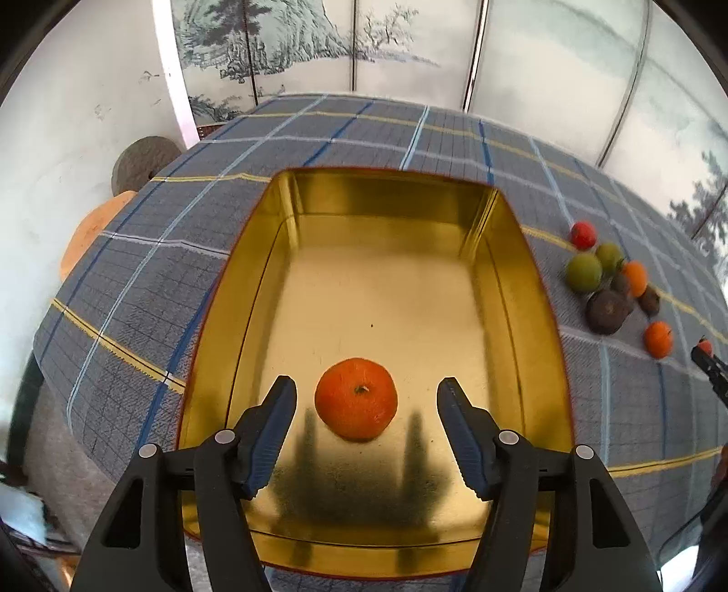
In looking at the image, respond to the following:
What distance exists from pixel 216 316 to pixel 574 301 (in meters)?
0.264

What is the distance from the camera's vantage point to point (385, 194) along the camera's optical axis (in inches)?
8.12

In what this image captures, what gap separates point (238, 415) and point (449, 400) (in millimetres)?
115

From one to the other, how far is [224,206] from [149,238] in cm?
9.1

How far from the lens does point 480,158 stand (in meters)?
0.310

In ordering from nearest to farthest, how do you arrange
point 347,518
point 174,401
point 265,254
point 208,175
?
point 347,518, point 174,401, point 265,254, point 208,175

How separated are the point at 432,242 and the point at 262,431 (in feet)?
0.606

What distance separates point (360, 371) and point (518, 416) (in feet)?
0.336

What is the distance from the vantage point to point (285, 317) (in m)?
0.175

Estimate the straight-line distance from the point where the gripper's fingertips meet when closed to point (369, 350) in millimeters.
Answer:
37

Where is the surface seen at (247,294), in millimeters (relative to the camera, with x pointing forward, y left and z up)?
(167, 75, 8)

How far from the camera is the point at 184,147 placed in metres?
1.222

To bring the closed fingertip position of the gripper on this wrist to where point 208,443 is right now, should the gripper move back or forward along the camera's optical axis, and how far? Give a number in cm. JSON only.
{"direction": "back", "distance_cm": 6.2}

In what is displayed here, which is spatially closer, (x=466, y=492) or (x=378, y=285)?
(x=466, y=492)

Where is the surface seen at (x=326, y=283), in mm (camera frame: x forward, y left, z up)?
(190, 26, 17)

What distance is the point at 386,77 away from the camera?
744 millimetres

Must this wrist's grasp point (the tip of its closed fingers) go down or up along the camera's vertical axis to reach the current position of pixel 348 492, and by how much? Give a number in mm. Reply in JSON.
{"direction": "down", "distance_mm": 61}

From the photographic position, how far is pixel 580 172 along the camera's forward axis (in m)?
0.344

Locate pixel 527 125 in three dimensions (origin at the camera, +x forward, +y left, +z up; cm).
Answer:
(61.7, -50.3, 56.4)

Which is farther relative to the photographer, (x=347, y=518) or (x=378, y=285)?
(x=378, y=285)

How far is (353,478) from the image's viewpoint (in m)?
0.127

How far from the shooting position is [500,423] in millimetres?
142

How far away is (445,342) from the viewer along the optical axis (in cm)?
17.0

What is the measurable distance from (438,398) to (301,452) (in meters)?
0.079

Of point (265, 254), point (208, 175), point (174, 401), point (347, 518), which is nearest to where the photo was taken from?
point (347, 518)

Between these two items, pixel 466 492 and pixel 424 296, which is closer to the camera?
pixel 466 492

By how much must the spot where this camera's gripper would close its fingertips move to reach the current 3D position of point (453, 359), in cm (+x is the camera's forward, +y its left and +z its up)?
(3.4, -5.5, 0.3)
